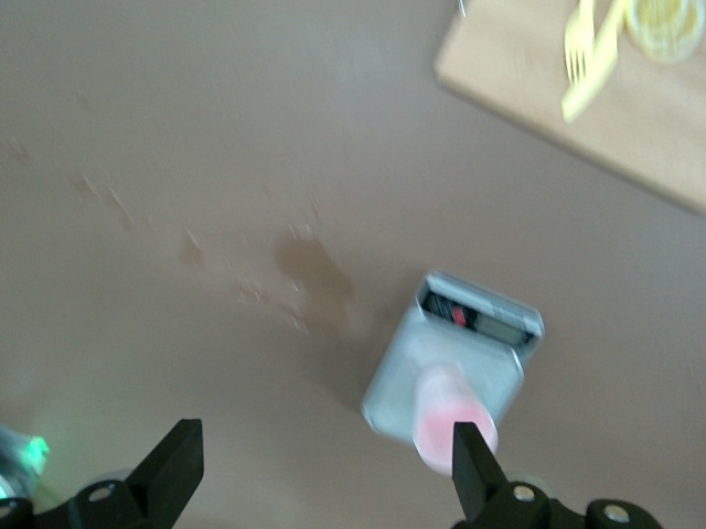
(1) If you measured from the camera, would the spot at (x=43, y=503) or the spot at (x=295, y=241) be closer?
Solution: spot at (x=295, y=241)
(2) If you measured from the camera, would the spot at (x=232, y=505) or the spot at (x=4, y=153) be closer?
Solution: spot at (x=4, y=153)
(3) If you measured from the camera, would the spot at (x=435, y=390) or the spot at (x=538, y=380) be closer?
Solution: spot at (x=435, y=390)
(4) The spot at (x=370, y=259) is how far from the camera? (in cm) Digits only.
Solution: 48.3
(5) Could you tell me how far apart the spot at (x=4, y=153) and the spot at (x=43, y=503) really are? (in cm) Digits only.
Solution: 47.0
